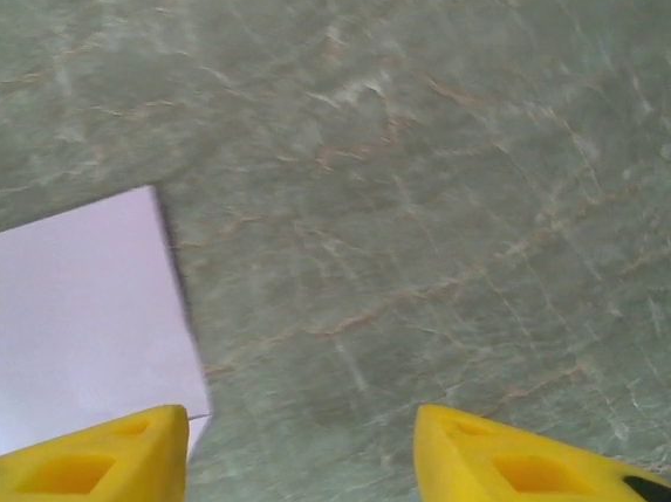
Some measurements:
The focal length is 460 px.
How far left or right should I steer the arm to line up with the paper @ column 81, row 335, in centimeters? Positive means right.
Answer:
-9.9
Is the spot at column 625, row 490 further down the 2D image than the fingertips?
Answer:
yes
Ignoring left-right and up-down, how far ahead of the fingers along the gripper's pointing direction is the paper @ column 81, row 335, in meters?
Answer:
0.100
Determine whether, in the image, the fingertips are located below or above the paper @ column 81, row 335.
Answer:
below
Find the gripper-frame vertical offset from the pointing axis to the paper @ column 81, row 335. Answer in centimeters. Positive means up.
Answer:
-5.0
